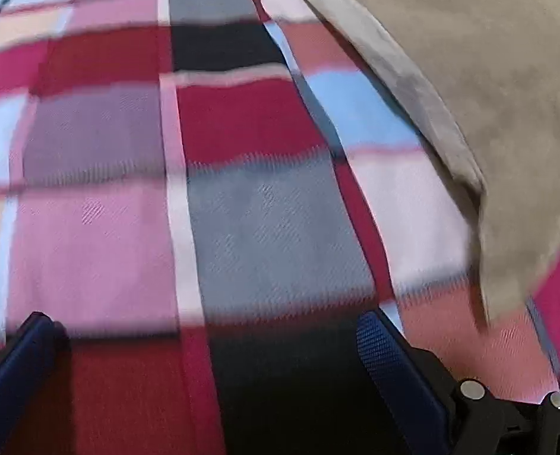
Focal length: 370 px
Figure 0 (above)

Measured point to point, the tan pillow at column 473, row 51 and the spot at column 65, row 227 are 0.17 meters apart.
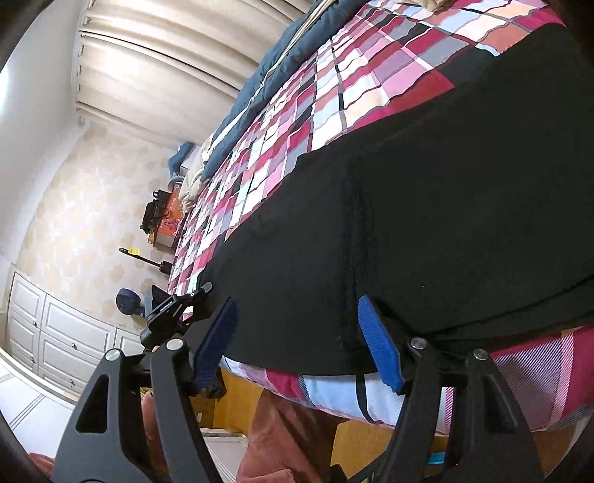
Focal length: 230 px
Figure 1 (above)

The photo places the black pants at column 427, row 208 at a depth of 0.12 meters.
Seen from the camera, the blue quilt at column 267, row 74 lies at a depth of 0.78 meters.
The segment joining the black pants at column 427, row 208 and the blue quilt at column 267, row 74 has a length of 0.97 meters.
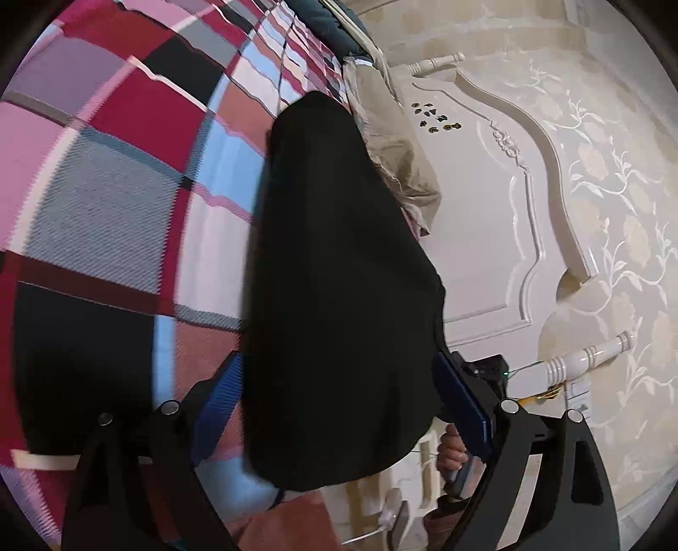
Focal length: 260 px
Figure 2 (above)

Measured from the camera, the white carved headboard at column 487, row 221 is 0.71 meters away.
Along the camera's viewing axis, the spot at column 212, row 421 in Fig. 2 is 0.08 meters out.
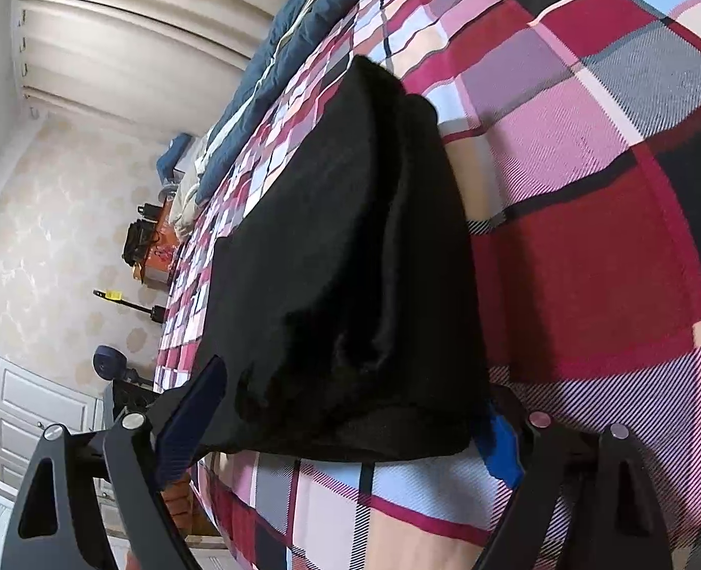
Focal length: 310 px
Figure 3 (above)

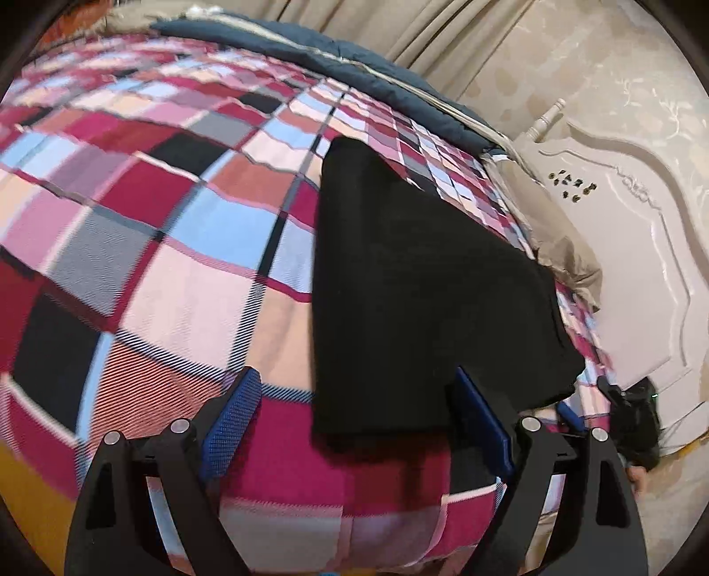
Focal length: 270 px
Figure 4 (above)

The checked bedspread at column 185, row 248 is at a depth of 0.14 meters.
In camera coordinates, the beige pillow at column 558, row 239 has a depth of 0.51 meters.
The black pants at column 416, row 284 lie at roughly 0.16 meters from the camera.
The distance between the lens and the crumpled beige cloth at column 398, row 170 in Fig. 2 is 0.56 meters.
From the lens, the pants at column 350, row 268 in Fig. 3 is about 0.12 meters away.
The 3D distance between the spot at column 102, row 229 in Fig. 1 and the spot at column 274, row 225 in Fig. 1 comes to 2.46 meters.
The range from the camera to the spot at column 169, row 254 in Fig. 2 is 0.10 meters.
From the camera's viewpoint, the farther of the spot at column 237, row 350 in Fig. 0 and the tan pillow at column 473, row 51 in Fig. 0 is the tan pillow at column 473, row 51 in Fig. 0.
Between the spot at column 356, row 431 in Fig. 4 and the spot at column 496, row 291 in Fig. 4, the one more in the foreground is the spot at column 356, row 431 in Fig. 4.
